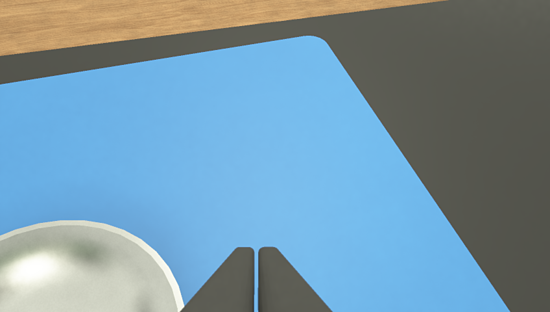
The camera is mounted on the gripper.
point (104, 292) depth estimate (mm) = 239
depth to point (202, 4) (mm) = 1879
point-to-point distance point (117, 242)–point (494, 305) (mm) = 198
point (264, 51) distance from point (104, 292) (mm) = 227
Distance (point (202, 4), point (54, 286)) (mm) = 1776
point (35, 279) observed depth (mm) = 238
point (54, 286) z-depth (mm) = 239
